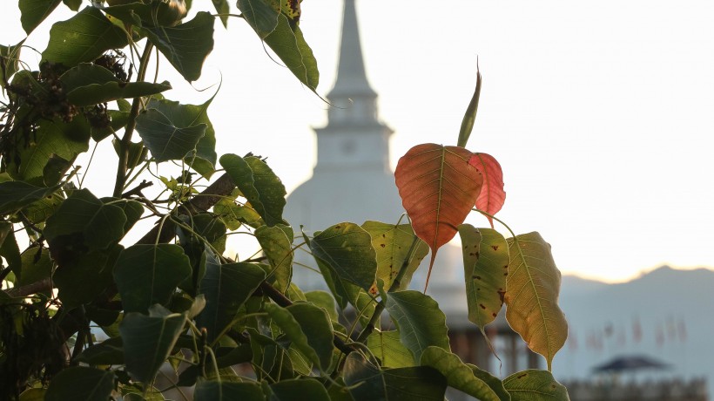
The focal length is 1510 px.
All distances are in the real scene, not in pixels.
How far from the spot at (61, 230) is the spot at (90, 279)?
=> 0.06 m
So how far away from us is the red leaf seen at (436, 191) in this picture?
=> 1.45 m
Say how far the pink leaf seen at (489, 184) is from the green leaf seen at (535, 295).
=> 0.12 m
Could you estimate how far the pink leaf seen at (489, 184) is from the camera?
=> 1.55 m
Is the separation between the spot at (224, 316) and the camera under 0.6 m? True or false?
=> false
